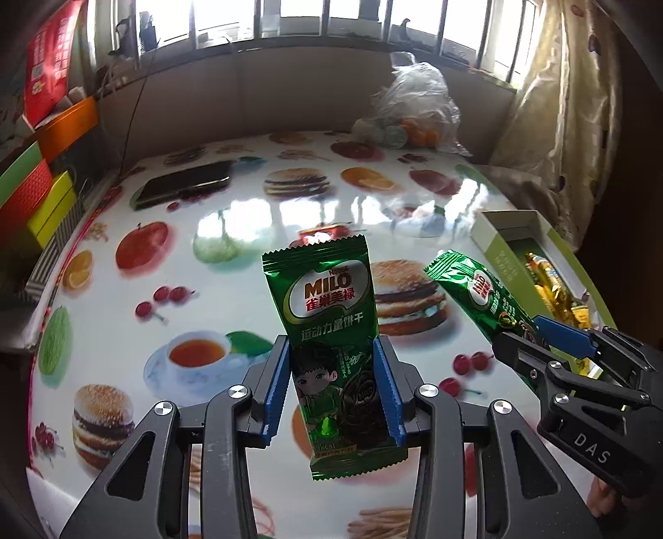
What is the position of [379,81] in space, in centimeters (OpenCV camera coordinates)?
(11.1, -44.0, 43.7)

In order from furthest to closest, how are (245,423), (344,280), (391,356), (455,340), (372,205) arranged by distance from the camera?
1. (372,205)
2. (455,340)
3. (344,280)
4. (391,356)
5. (245,423)

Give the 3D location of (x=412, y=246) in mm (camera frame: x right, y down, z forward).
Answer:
(92, -36, 271)

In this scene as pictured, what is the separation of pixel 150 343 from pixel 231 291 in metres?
0.092

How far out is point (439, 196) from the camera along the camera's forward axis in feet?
1.121

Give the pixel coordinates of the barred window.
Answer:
(289, 16)

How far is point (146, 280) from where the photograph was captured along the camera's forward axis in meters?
0.221

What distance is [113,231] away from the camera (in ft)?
0.876

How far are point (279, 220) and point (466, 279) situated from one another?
21.2 cm

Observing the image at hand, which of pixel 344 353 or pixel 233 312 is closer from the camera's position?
pixel 344 353

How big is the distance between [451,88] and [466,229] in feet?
1.530

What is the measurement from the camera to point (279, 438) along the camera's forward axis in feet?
0.487

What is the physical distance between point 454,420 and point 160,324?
0.233m

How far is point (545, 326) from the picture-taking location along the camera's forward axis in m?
0.131

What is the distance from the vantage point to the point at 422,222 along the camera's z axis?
299 mm

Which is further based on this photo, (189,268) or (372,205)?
(372,205)

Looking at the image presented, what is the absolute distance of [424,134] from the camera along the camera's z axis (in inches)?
16.90

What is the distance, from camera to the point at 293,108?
454mm

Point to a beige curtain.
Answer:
(571, 103)
